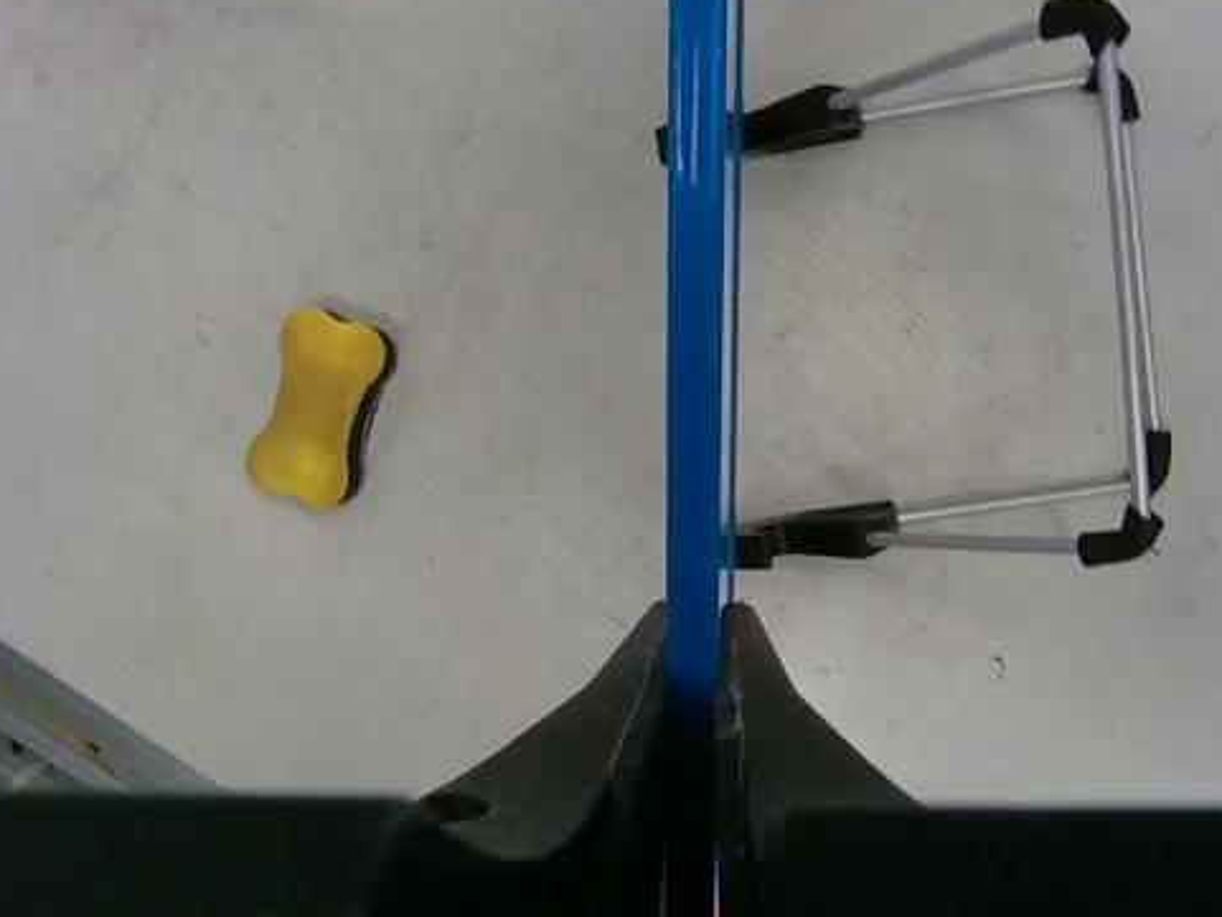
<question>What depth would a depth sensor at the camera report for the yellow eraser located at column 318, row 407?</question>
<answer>Approx. 14.5 inches</answer>
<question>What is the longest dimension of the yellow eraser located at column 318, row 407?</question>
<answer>Approx. 2.8 inches</answer>
